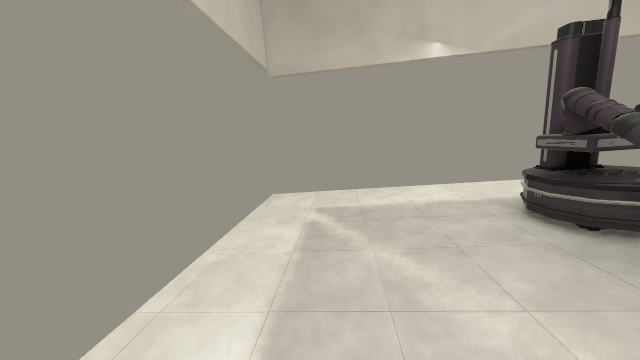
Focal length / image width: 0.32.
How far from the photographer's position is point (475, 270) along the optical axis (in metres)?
0.888

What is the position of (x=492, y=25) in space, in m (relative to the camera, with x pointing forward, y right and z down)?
(2.001, 1.530, -1.370)

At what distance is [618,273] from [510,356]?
659mm

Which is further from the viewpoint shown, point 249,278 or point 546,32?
point 546,32

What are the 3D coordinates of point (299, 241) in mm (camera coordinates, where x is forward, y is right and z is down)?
(1270, -115, 346)

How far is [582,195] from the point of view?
109.3cm

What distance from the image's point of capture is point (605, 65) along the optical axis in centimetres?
114.1

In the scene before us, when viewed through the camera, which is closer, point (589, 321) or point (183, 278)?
point (589, 321)

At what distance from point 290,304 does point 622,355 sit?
2.808ft

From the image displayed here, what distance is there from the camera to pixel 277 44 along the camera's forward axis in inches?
86.26

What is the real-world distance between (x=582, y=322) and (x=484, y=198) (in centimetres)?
126.4

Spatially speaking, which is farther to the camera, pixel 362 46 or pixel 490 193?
pixel 362 46

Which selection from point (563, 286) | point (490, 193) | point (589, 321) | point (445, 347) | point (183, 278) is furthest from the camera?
point (490, 193)

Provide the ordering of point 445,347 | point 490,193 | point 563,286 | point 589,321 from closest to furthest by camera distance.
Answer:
point 445,347 < point 589,321 < point 563,286 < point 490,193

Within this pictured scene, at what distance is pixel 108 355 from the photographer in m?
0.647

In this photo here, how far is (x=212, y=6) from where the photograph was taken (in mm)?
1172

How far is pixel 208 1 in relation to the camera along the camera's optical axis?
113.7 cm

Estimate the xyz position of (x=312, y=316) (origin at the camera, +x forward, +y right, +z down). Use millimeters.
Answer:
(727, -24, 440)

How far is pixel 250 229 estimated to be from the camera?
1.508m

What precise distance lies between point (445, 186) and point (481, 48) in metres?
1.285

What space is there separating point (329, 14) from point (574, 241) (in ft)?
7.781

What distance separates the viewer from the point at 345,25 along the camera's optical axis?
210.6cm

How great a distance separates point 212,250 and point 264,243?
0.283 m
